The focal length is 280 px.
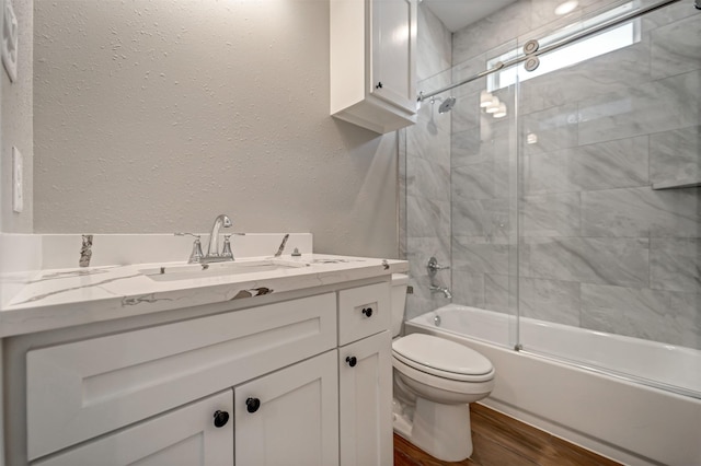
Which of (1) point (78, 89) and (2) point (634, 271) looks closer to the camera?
(1) point (78, 89)

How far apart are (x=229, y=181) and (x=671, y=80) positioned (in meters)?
2.43

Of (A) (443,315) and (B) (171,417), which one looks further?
(A) (443,315)

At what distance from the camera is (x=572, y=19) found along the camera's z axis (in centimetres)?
182

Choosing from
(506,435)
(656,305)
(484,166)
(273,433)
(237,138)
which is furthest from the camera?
(484,166)

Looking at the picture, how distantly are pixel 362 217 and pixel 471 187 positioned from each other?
1.12 m

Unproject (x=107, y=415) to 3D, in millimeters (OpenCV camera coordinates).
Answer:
(-368, 276, 429)

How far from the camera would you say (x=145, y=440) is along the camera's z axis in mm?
464

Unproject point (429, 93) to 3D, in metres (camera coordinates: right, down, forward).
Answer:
(0.59, -1.03, 2.09)

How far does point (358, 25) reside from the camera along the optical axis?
128 centimetres

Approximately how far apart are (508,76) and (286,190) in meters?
1.79

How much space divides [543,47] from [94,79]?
2.31m

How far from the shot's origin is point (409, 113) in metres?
1.48

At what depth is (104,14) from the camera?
0.84m

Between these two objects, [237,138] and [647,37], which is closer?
[237,138]

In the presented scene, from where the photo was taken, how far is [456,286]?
2268 mm

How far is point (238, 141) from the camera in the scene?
1.11 metres

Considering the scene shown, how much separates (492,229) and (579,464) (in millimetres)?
1362

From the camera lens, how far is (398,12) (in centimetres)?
139

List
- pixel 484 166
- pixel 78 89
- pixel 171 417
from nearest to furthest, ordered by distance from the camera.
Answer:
pixel 171 417 → pixel 78 89 → pixel 484 166

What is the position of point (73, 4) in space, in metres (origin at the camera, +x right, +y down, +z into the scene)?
(-0.78, -0.64, 0.79)

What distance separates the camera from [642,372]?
5.08 ft

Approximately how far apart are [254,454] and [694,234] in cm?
231
